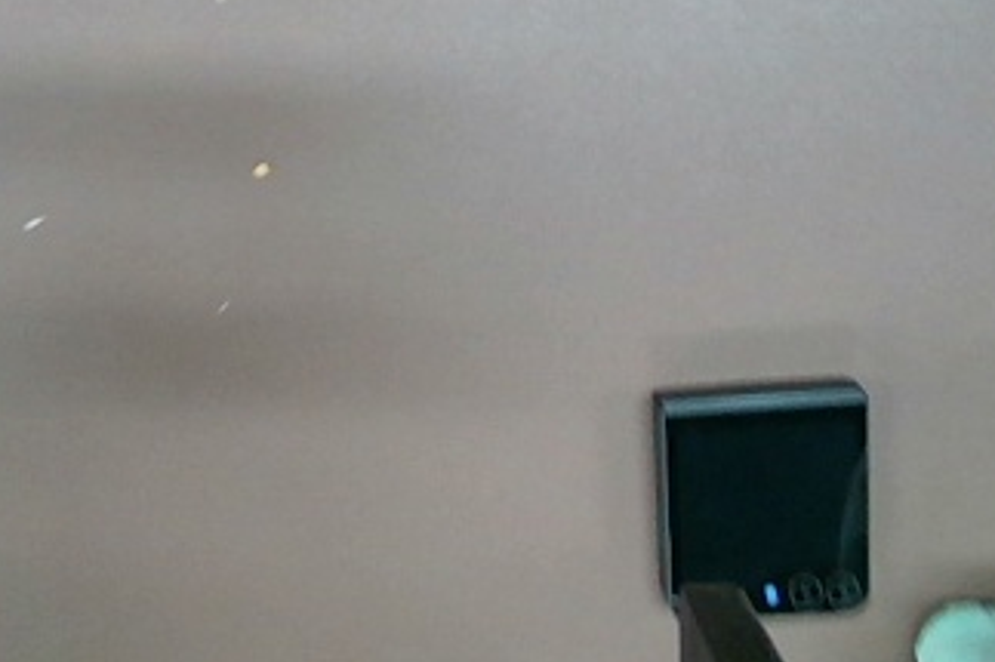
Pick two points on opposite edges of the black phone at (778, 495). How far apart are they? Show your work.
True size: about 7.3 cm
Edges: (662, 498), (868, 494)
Size in the image = sqrt((868 - 662)^2 + (498 - 494)^2) = 206 px
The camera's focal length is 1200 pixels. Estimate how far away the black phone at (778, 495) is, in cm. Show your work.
Distance = focal length * true size / size in the image = 1200 * 7.3 / 206 = 42.5 cm
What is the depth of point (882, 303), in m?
0.416
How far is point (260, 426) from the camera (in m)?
0.428
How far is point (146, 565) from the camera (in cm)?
43.7
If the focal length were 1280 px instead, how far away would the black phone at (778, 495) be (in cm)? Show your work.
Distance = focal length * true size / size in the image = 1280 * 7.3 / 206 = 45.4 cm
